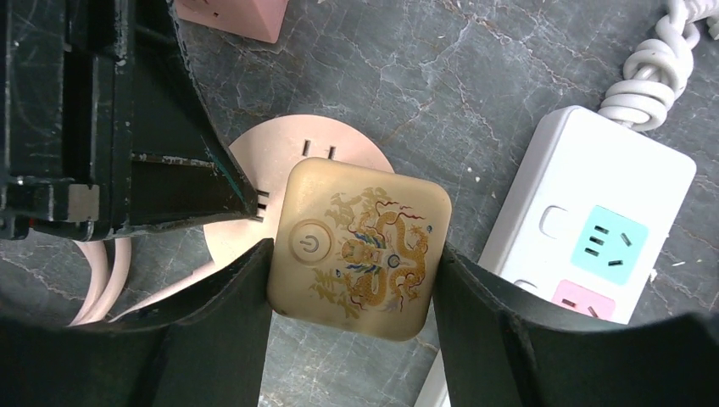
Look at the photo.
distance the beige cube plug @ (x=365, y=216) to the white power strip @ (x=603, y=181) (centimeters) = 14
the beige cube plug @ (x=365, y=216) - width (centimeters) = 5
depth at the white power strip @ (x=603, y=181) (centimeters) = 19
